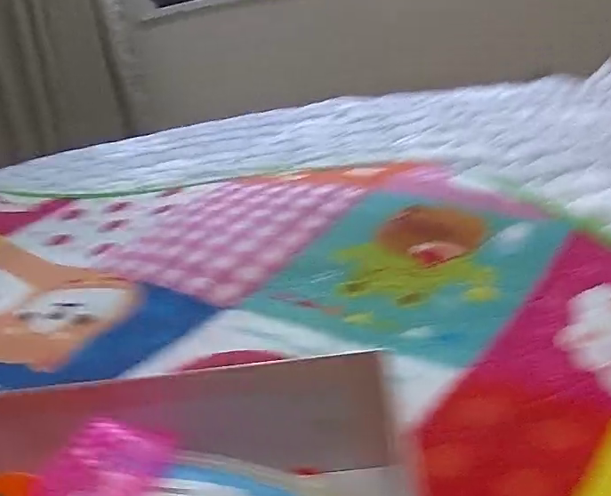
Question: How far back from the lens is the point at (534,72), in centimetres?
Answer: The depth is 196.7 cm.

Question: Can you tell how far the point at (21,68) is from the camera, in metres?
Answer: Looks like 1.879 m.

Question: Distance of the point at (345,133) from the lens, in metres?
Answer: Somewhere near 0.951 m.

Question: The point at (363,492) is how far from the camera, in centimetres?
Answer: Around 26.6 cm.

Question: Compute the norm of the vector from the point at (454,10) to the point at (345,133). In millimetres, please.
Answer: I'd say 1197 mm.

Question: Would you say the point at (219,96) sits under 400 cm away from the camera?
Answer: yes

